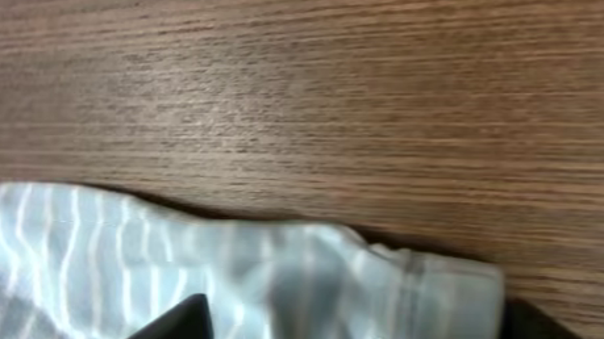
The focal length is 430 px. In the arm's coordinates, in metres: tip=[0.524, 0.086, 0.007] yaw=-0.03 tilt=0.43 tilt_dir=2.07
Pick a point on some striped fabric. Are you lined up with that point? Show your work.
Striped fabric: at (358, 319)
Going straight down, the gripper lands at: (371, 303)
Offset right in the image ≈ -0.003 m
Offset up in the image ≈ -0.004 m
Image right, in the arm's axes = (cos(yaw), sin(yaw)) = (cos(-0.03), sin(-0.03)) = (1.000, -0.030)
Image up, in the arm's axes = (-sin(yaw), cos(yaw)) = (0.030, 1.000)
Move = offset right × image right + offset up × image up = -0.003 × (1.000, -0.030) + (-0.004) × (0.030, 1.000) = (-0.003, -0.004) m
New position = tip + move = (0.524, 0.086) + (-0.003, -0.004) = (0.521, 0.082) m
Distance to move = √((-0.003)² + (-0.004)²) = 0.005 m
Lined up (within 0.02 m)? 0.005 < 0.02, so yes
